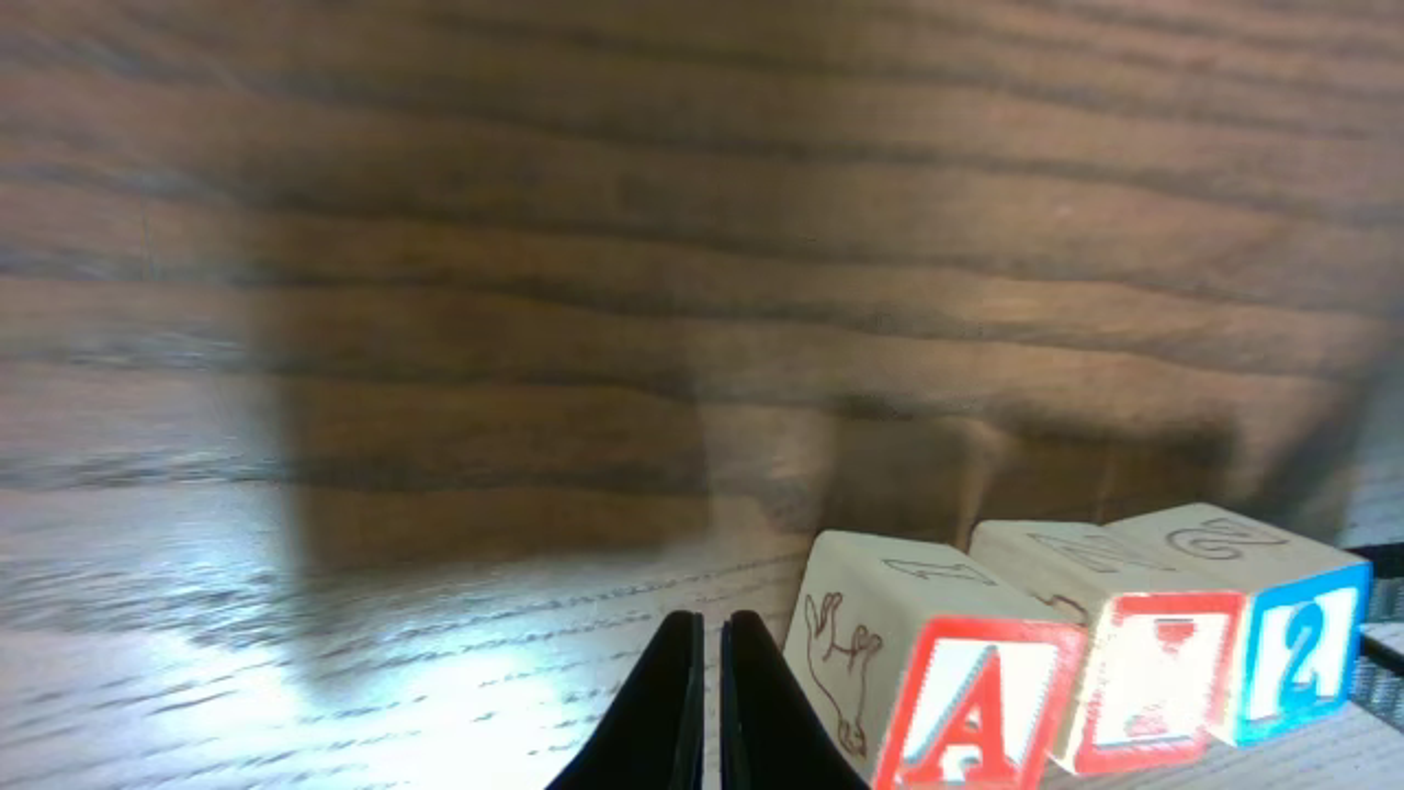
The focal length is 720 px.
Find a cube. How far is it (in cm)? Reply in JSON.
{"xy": [933, 657], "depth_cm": 9.5}
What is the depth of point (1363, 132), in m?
0.145
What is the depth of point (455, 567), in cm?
10.1
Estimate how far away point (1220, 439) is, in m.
0.149
